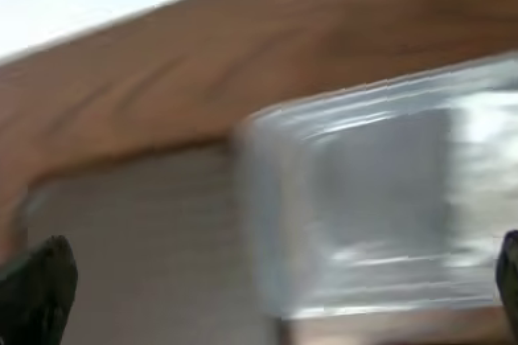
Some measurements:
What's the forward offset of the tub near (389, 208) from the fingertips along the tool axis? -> 21.4 centimeters.
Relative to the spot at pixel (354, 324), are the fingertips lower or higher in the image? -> Higher.
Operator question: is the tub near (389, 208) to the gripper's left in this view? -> No.
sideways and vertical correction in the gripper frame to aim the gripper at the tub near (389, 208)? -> 8.9 centimeters right and 14.2 centimeters down.
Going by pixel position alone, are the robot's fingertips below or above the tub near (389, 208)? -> Below.
